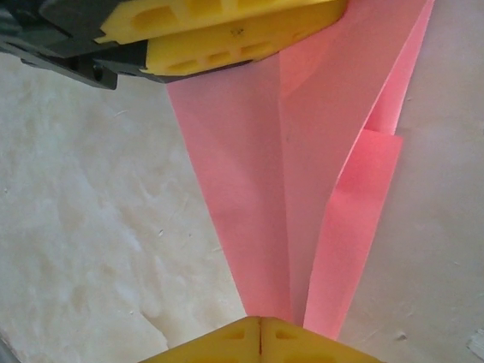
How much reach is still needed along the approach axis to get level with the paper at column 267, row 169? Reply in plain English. 4.6 cm along the approach axis.
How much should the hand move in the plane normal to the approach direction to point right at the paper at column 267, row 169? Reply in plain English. You'd move 0.3 cm to the right and 3.2 cm up.
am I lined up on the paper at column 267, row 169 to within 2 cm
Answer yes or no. No.
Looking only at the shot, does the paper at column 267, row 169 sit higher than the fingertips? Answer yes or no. Yes.
